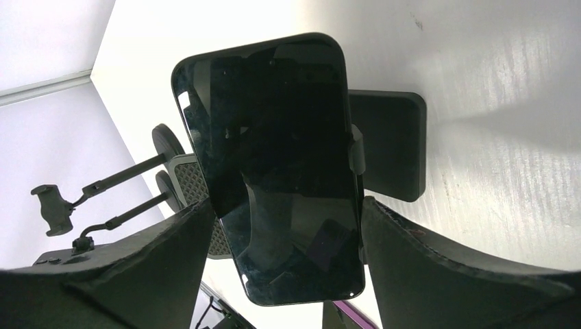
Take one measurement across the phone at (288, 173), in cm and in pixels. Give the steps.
Actual span ≈ 6.8 cm
Opposite edges: (207, 189), (361, 159)
Span in pixels = sqrt((361 - 207)^2 + (189 - 159)^2) = 157 px
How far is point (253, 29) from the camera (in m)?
0.23
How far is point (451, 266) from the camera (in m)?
0.07
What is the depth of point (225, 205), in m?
0.13
